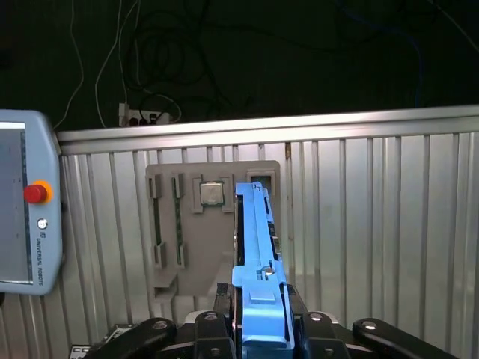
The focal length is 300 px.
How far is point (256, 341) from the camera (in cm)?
10.8
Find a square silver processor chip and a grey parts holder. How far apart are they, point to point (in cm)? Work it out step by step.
Square silver processor chip: at (212, 194), depth ~ 44.6 cm
Grey parts holder: at (191, 194), depth ~ 45.4 cm
Gap across the image ~ 3.2 cm
Depth gap = 45.4 - 44.6 = 0.8 cm
Distance = sqrt(gap across the image**2 + depth gap**2) = sqrt(3.2**2 + 0.8**2) = 3.3 cm
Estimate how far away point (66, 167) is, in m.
0.484
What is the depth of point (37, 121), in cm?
43.7
